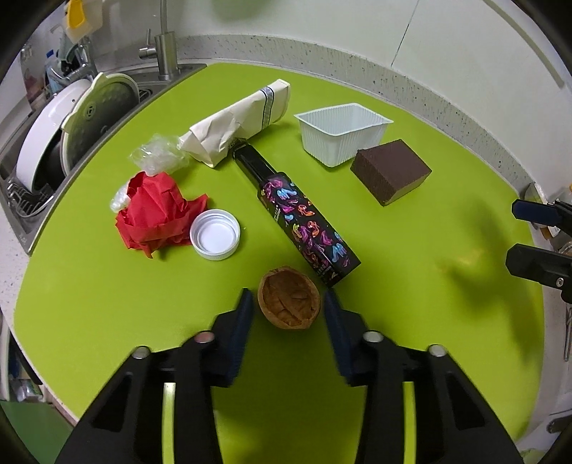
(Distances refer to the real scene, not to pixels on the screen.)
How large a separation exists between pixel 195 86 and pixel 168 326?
306mm

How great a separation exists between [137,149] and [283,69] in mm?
283

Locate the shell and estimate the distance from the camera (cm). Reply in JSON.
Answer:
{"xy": [289, 303], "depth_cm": 11.9}

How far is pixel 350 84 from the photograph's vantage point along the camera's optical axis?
29.8 cm

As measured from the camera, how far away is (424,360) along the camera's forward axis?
2.42 inches

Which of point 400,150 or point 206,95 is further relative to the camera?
point 206,95

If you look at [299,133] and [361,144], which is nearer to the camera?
[361,144]

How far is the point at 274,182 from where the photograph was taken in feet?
0.46

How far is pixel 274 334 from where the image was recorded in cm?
11.9

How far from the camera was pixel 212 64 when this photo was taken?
0.926ft

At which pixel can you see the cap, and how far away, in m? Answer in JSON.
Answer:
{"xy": [215, 234], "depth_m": 0.136}

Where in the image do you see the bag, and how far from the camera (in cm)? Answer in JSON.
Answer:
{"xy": [240, 123], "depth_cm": 14.3}

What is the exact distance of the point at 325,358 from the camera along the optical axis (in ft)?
0.38

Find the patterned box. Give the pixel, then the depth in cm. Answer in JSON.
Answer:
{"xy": [304, 225], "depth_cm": 13.0}

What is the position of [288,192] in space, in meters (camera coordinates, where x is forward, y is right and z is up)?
(0.139, 0.000, 0.032)

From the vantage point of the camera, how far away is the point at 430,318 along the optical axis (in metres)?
0.14

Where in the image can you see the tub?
(341, 132)

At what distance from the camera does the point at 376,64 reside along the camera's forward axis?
0.821ft

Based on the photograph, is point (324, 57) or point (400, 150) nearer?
point (400, 150)

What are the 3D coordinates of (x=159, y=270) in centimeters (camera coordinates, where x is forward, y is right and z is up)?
(12.4, -8.4, -1.9)

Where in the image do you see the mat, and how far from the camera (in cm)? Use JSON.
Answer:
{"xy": [107, 303], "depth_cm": 10.6}

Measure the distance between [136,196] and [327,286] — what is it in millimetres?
124

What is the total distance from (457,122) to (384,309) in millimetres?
387
